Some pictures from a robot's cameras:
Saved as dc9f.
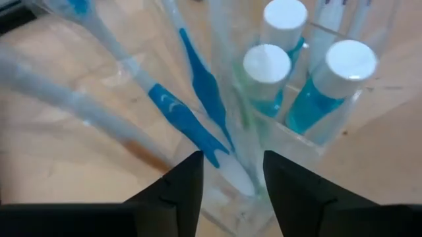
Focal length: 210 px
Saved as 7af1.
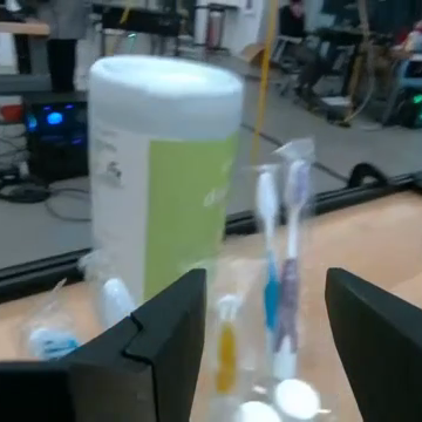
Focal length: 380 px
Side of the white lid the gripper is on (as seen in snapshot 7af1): left
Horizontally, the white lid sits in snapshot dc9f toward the right.
